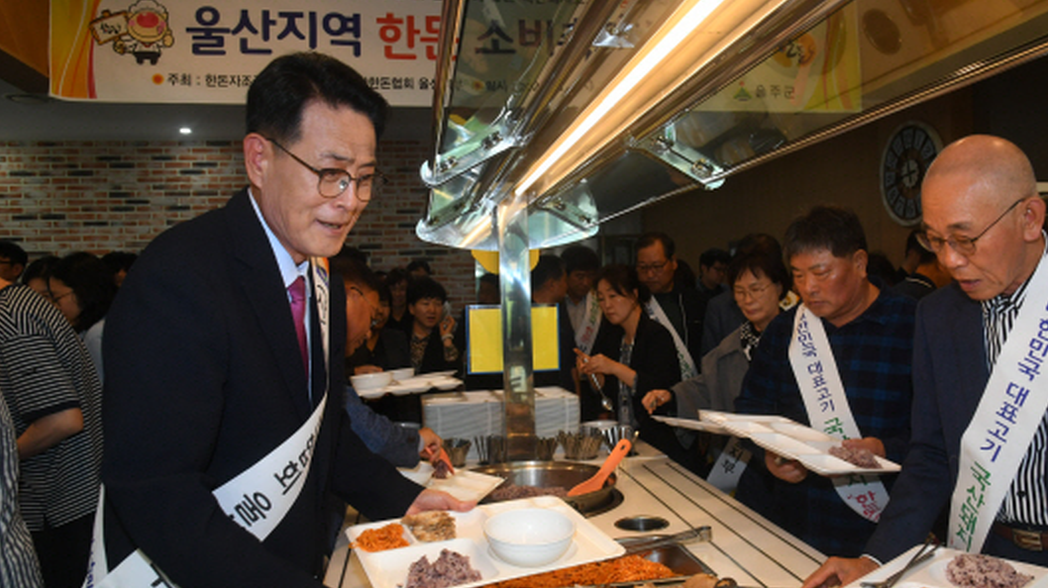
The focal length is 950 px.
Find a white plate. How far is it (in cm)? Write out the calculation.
Location: (478, 551)
Opposite edges: (363, 565), (619, 543)
Apparent size = √((619 - 363)² + (565 - 543)²) = 257 px
True size ≈ 41.3 cm
Distance from the camera = focal length · true size / apparent size = 950 · 41.3 / 257 = 152.7 cm
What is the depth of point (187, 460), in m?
1.256
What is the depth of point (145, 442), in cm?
123.4
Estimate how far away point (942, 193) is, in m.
1.666
